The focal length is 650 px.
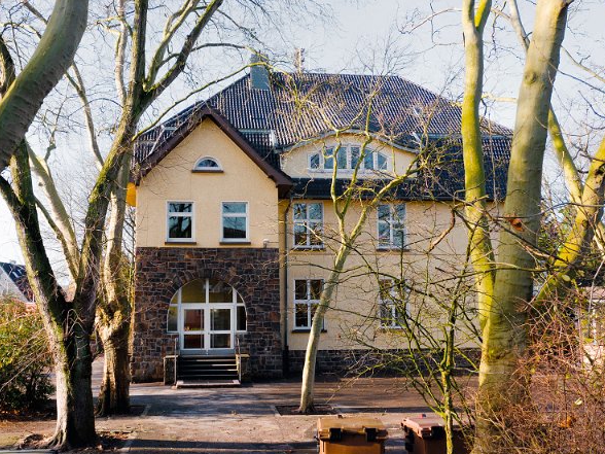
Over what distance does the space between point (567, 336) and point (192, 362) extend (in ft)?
60.5

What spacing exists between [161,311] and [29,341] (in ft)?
27.2

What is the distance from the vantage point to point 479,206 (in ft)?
18.0

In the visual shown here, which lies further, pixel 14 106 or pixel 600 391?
pixel 14 106

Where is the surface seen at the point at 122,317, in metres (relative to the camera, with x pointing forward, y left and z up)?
(14.46, 4.07, -2.05)

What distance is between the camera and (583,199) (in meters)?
5.48

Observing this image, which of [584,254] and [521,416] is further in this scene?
[521,416]

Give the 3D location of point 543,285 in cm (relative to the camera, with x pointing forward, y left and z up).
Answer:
(562, -206, -50)

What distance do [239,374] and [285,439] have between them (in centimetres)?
908

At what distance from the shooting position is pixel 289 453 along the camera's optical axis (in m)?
11.3

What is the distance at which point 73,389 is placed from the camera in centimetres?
1100

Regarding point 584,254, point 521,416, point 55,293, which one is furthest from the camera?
point 55,293

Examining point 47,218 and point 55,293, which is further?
point 47,218

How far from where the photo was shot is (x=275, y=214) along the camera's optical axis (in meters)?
22.6

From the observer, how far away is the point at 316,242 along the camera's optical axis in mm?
23412

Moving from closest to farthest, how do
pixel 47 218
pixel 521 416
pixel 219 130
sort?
pixel 521 416 → pixel 47 218 → pixel 219 130

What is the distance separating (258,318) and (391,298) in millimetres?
16409

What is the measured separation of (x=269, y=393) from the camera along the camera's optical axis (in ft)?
62.2

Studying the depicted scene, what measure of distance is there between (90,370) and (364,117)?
1475 centimetres

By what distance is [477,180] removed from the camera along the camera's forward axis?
639 cm

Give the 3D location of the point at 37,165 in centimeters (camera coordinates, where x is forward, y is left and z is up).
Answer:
(1331, 554, 129)

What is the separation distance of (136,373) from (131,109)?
12544mm

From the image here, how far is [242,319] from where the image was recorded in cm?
2336
